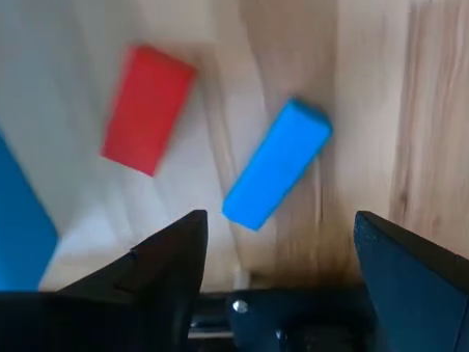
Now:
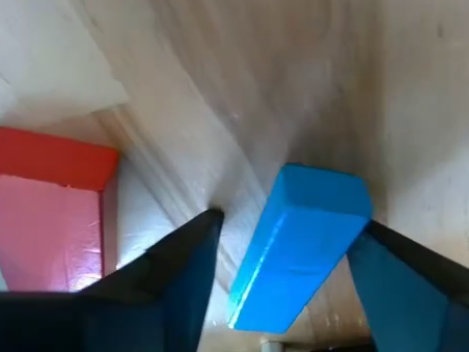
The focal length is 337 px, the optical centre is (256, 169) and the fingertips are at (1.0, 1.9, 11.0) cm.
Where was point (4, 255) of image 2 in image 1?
[118, 118]
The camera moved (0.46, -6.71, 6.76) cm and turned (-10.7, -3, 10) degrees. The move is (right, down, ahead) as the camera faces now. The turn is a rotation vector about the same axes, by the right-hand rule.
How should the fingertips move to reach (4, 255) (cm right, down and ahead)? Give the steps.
Same point in image 1: (118, 118)
Lens distortion: small
Without the rotation = (118, 118) rotated by (10.7, 3, -10) degrees = (121, 77)
Parallax in y = 77 - 255 = -178 px
Pixels from centre = 77 - 169 = -92 px
Depth = (focal length * move down - pixels from centre * move ahead) / parallax = (337 * (-6.71) - (-92) * 6.76) / (-178) = (-2261.27 - (-621.92)) / (-178) = -1639.35 / (-178) = 9.2 cm
Right of the camera = (x - centre x) * depth / focal length = (4 - 256) * 9.2 / 337 = -6.9 cm
Down from the camera = (y - centre y) * depth / focal length = (255 - 169) * 9.2 / 337 = 2.3 cm
From the fingertips = (right, down, depth) - fingertips = (-6.9, 2.3, 9.2) - (1.0, 1.9, 11.0) = (-7.9, 0.4, -1.8) cm
If I closed now, would that point be between the fingertips? no
